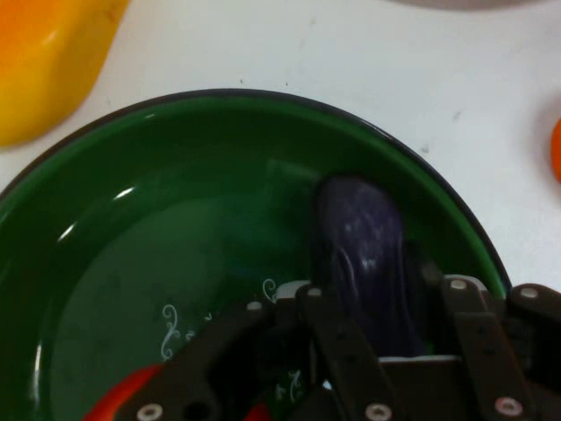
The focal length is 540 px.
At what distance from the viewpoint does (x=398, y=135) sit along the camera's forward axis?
24.6 centimetres

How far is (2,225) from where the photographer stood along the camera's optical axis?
209 millimetres

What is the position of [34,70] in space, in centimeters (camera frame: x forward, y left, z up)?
(20.8, 9.3, 5.3)

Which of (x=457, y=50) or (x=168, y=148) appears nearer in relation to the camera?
(x=168, y=148)

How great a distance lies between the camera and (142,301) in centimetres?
23.1

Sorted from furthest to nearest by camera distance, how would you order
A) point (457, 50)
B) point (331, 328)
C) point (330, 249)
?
1. point (457, 50)
2. point (330, 249)
3. point (331, 328)

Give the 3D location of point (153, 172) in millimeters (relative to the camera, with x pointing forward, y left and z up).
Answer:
(232, 54, 16)

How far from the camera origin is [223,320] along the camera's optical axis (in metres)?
0.138

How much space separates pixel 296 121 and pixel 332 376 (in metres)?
0.131

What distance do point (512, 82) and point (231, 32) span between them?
0.131m

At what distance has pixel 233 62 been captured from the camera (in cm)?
25.4

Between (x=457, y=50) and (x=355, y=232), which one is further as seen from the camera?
(x=457, y=50)

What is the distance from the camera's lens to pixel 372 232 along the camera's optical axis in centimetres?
18.6

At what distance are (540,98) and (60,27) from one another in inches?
8.11

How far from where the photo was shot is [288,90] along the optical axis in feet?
0.823

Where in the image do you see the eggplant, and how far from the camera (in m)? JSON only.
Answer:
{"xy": [364, 256], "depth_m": 0.181}

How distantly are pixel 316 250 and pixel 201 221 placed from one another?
67 mm

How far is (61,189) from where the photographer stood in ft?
0.717

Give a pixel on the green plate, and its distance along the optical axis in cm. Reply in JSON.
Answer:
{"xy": [171, 256], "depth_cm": 23.4}
